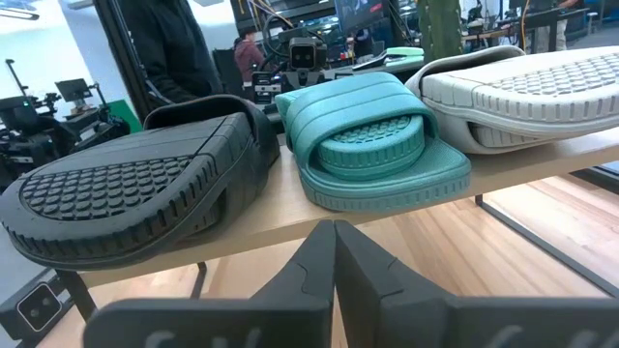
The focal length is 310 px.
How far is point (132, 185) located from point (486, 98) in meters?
0.178

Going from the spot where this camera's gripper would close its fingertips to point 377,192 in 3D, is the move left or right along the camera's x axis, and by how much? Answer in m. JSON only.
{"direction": "right", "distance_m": 0.028}

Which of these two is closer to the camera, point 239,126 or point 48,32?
point 239,126

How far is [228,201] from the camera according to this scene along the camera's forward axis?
0.176 meters

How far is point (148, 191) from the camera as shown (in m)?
0.127

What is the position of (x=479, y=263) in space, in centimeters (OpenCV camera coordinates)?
(18.7, 9.6, 34.1)

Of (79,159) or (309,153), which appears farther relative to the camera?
(309,153)

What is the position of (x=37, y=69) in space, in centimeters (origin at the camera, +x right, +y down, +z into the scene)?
(-321.3, -126.7, 369.3)

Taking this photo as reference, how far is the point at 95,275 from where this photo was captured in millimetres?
203

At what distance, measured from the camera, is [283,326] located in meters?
0.035

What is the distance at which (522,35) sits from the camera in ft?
12.674

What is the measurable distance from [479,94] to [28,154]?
0.784m

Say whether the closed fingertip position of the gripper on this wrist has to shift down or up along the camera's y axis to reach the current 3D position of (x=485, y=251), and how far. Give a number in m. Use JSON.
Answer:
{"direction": "down", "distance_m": 0.069}

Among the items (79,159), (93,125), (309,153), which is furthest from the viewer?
(93,125)

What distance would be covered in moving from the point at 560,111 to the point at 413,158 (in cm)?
8.2

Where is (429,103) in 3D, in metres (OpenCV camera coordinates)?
(0.093, -0.055, 0.239)

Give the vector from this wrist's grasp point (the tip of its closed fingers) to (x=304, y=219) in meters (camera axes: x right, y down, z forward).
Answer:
(-0.013, 0.010, 0.094)

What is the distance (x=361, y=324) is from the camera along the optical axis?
74mm

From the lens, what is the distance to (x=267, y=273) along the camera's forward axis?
39.9 cm

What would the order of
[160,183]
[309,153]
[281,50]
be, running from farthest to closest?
[281,50] → [309,153] → [160,183]

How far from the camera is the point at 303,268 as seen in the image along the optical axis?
0.070m

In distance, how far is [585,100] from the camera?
0.440 ft

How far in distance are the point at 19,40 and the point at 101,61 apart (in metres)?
0.783

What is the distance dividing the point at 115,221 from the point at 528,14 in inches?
196.31

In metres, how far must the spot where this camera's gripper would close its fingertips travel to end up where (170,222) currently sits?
0.066

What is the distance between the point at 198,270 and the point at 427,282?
424mm

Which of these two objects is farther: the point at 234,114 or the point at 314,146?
the point at 234,114
